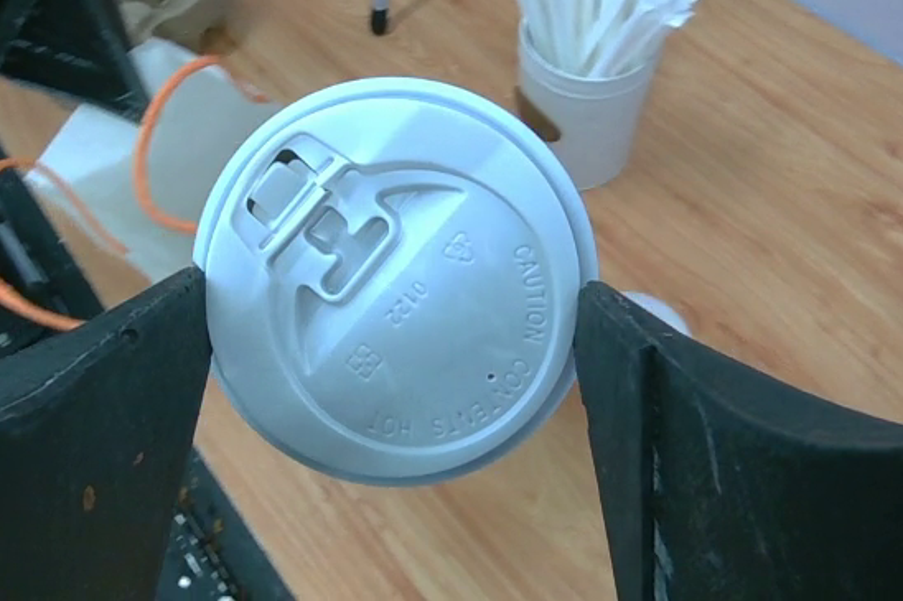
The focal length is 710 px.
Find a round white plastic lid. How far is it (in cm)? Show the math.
Position in the image: (396, 256)
Edge pixels: (347, 478), (435, 82)
Size in the image = sqrt((435 - 347)^2 + (478 - 82)^2) = 406 px
True size: about 8.1 cm
Depth = focal length * true size / size in the image = 710 * 8.1 / 406 = 14.2 cm
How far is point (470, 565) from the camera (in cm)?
49.3
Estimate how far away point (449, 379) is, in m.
0.142
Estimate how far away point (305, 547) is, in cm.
50.7
